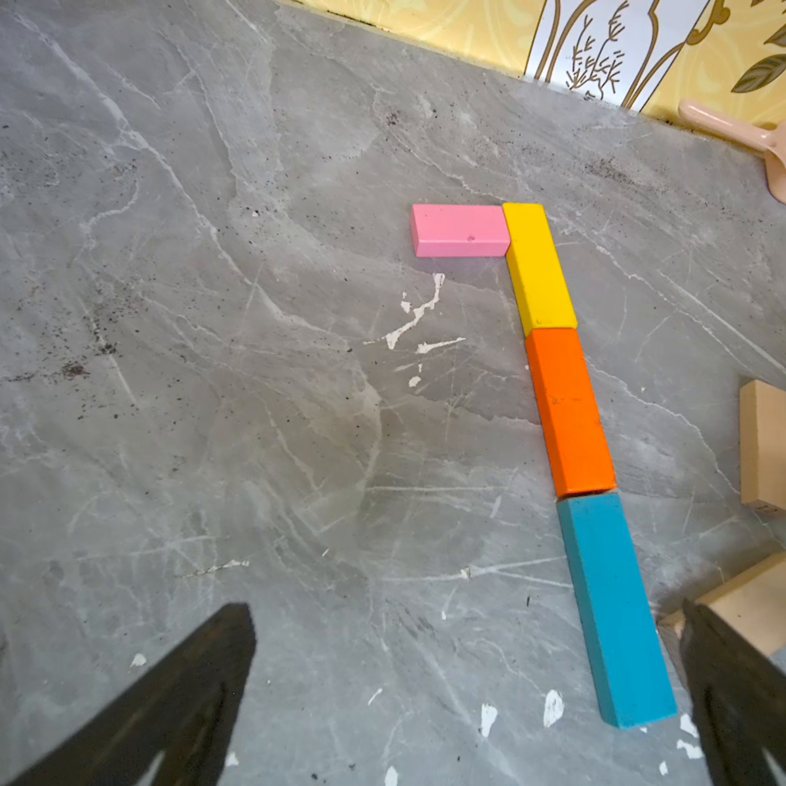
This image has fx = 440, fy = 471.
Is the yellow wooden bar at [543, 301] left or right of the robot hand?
right

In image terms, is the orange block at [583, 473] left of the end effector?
No.

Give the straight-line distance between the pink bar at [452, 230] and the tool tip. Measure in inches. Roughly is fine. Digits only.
9

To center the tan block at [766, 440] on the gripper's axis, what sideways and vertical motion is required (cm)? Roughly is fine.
18 to the right and 6 down

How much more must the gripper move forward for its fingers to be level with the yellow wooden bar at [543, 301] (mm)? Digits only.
196

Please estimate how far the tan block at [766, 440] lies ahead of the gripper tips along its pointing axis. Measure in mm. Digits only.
156

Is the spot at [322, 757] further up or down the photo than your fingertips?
Down.

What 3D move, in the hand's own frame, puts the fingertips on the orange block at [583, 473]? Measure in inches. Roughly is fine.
3 to the right, 2 down and 5 forward

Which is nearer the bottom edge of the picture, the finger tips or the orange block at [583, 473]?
The finger tips.

